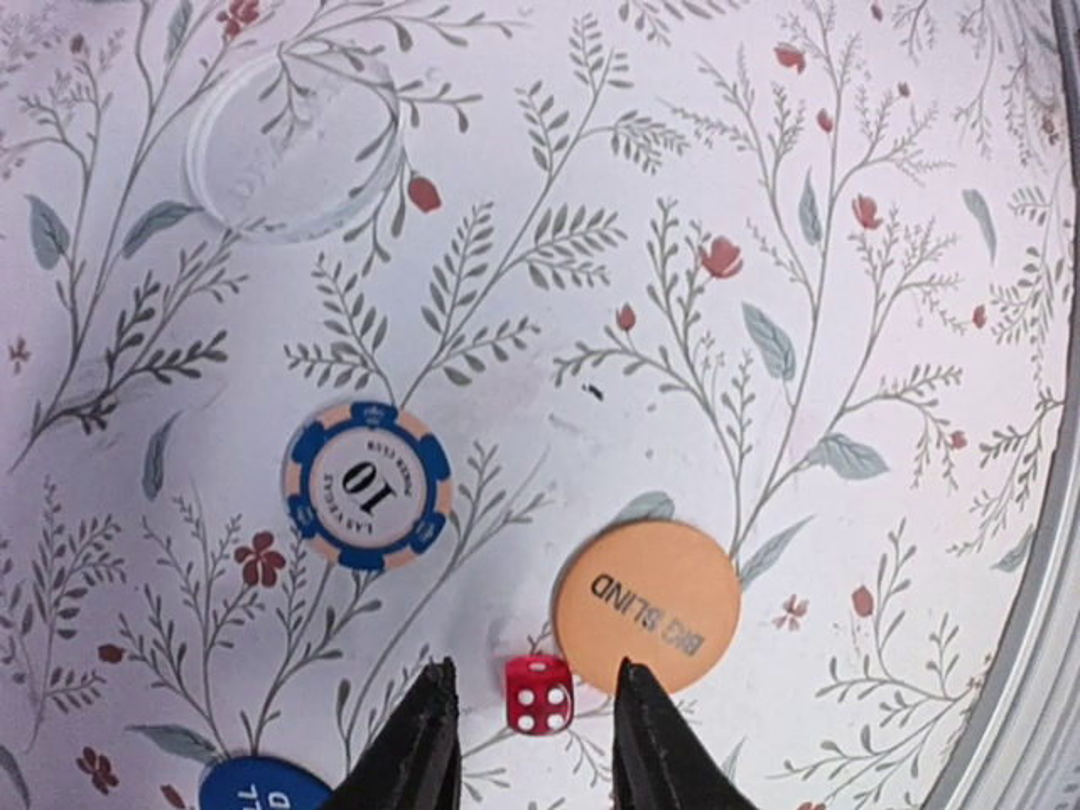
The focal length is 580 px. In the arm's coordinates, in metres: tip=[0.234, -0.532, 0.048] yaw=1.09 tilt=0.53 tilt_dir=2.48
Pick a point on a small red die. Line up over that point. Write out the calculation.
Small red die: pixel (537, 679)
Going straight down, the gripper lands at: (519, 620)
Offset right in the image ≈ 0.003 m
Offset up in the image ≈ -0.010 m
Image right, in the arm's axes = (cos(yaw), sin(yaw)) = (cos(1.09), sin(1.09)) = (0.462, 0.887)
Image up, in the arm's axes = (-sin(yaw), cos(yaw)) = (-0.887, 0.462)
Move = offset right × image right + offset up × image up = 0.003 × (0.462, 0.887) + (-0.010) × (-0.887, 0.462) = (0.010, -0.002) m
Target = tip + move = (0.234, -0.532) + (0.010, -0.002) = (0.244, -0.534) m
Distance to move = √(0.010² + (-0.002)²) = 0.010 m
Lined up to begin with (within 0.02 m)? 0.010 < 0.02, so yes
